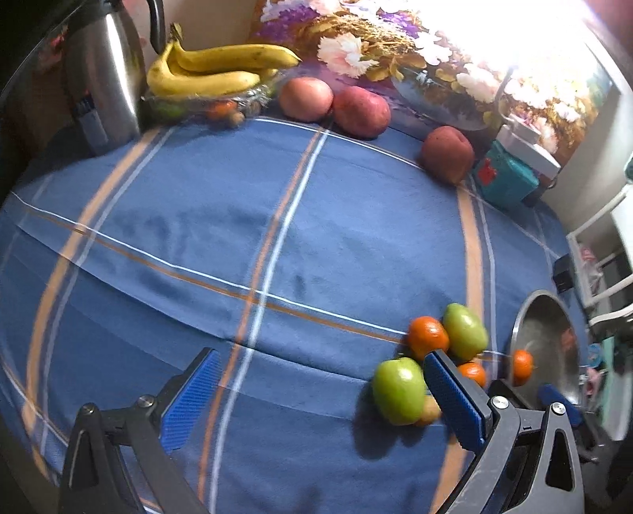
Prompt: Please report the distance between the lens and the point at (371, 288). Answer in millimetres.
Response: 201 millimetres

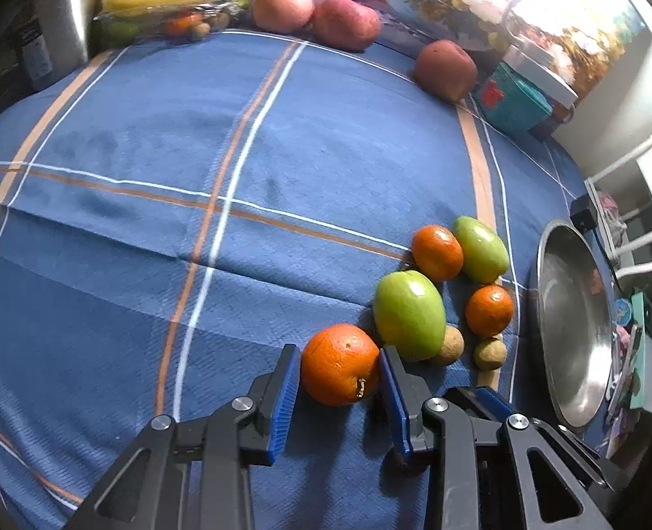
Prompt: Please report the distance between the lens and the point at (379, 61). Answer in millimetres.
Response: 260 millimetres

